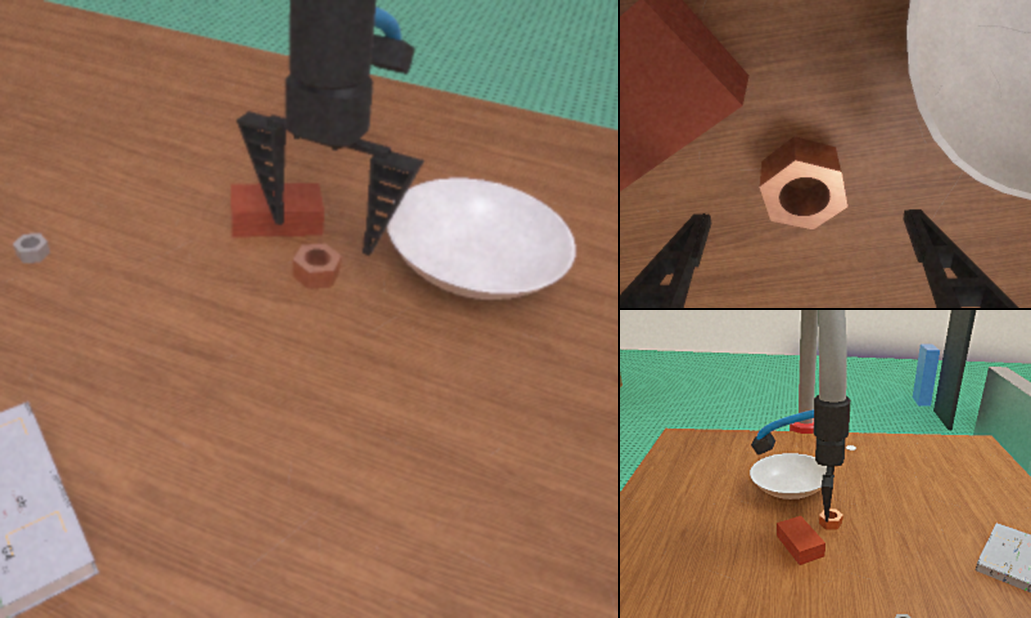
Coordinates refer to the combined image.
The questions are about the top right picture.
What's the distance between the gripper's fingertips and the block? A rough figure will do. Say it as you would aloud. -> eight centimetres
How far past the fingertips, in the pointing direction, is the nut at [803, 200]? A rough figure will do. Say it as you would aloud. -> three centimetres
